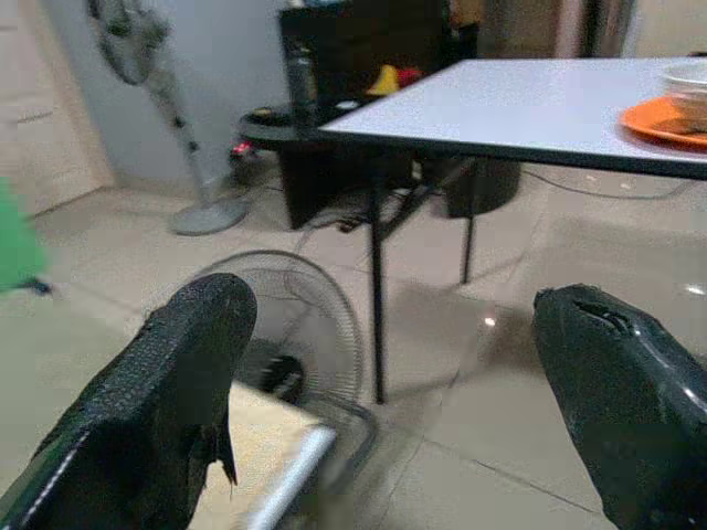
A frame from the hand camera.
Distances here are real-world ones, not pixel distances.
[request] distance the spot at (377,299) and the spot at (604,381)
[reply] Around 86.6 cm.
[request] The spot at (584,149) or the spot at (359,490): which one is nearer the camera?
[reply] The spot at (584,149).
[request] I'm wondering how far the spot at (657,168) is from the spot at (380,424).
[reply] Around 77.7 cm.
